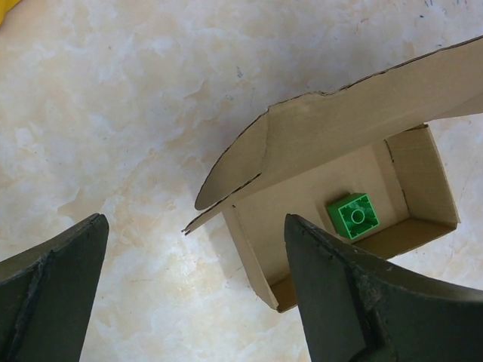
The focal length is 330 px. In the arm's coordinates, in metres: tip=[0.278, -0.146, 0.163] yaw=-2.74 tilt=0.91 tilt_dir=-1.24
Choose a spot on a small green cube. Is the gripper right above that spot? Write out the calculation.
Small green cube: at (352, 214)
Where the gripper would land: (181, 207)
Offset right in the picture ≈ 0.161 m
Offset up in the picture ≈ -0.007 m
Picture right, in the arm's axes = (cos(yaw), sin(yaw)) = (cos(-2.74), sin(-2.74)) = (-0.920, -0.391)
Picture up, in the arm's axes = (-sin(yaw), cos(yaw)) = (0.391, -0.920)
Move = offset right × picture right + offset up × picture up = 0.161 × (-0.920, -0.391) + (-0.007) × (0.391, -0.920) = (-0.151, -0.057) m
Goal = tip + move = (0.278, -0.146) + (-0.151, -0.057) = (0.127, -0.203) m
Distance to move = √((-0.151)² + (-0.057)²) = 0.161 m
Lined up (within 0.02 m)? 0.161 ≥ 0.02, so no
